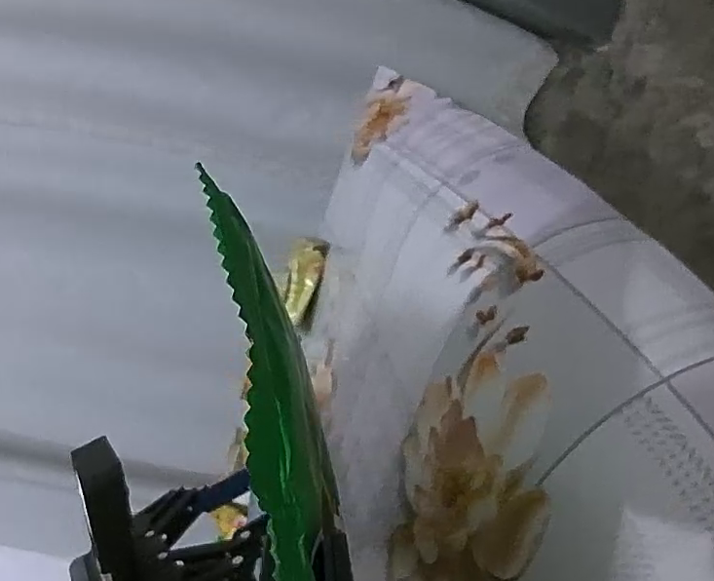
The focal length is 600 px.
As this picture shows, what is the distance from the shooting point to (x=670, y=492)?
0.15 m

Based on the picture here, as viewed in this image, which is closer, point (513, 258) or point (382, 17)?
point (513, 258)

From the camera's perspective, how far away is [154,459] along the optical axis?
4.609 feet

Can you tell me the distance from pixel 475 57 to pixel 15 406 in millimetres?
1272

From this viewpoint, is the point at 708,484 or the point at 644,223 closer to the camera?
the point at 708,484

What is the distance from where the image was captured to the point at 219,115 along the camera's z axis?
1055mm

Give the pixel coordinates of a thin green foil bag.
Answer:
[281,414]

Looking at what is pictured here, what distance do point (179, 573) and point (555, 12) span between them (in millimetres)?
1004

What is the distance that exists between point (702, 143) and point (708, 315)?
668 millimetres

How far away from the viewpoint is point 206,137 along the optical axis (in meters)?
1.07

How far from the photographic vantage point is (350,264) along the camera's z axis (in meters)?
0.47

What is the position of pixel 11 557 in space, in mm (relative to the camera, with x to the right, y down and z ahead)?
(-851, 622, 1190)

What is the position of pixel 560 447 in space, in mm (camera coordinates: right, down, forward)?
(69, 50, 189)

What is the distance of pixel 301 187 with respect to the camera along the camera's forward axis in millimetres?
1148

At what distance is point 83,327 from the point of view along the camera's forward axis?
3.947 feet

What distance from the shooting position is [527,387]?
0.22 metres

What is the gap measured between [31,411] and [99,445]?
1099 millimetres

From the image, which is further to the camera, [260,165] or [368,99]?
[260,165]
